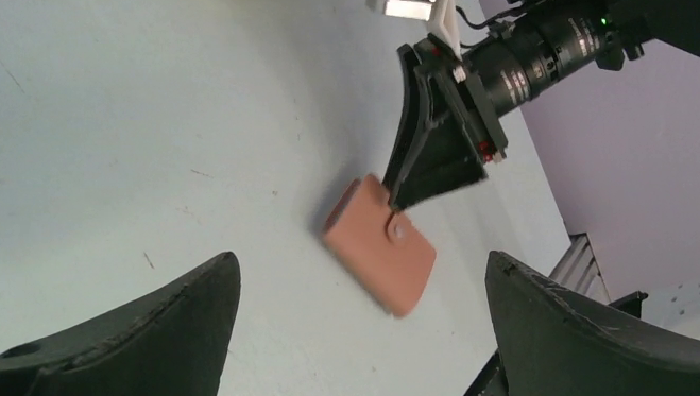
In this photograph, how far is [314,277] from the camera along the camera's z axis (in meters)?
0.348

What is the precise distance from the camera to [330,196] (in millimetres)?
382

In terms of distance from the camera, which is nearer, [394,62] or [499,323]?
[499,323]

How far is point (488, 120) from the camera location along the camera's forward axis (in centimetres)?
32.1

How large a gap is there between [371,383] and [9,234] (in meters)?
0.260

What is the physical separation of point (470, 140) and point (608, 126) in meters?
0.503

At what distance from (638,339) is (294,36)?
378 millimetres

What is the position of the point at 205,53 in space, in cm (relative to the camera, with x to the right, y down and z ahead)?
(-10.3, -10.3, 33.2)

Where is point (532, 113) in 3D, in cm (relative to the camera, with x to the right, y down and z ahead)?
(31.7, -14.7, 78.0)

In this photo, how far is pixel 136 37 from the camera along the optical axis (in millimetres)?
298

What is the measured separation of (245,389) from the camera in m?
0.286

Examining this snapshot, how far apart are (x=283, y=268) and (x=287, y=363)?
0.066 meters

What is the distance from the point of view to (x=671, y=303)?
427mm

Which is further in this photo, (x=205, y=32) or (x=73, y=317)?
(x=205, y=32)

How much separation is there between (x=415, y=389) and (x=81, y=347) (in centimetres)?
36.3

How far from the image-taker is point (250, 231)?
319 millimetres

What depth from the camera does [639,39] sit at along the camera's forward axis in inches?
11.45

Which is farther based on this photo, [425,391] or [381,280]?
[425,391]

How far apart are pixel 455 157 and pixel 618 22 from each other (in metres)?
0.138

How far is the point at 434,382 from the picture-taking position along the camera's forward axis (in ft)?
1.352

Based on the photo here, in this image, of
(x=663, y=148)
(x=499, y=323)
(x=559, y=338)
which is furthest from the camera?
(x=663, y=148)

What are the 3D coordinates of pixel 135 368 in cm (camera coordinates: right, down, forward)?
(-3.9, 3.1, 8.3)

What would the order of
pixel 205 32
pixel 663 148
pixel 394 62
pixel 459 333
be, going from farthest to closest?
1. pixel 663 148
2. pixel 394 62
3. pixel 459 333
4. pixel 205 32
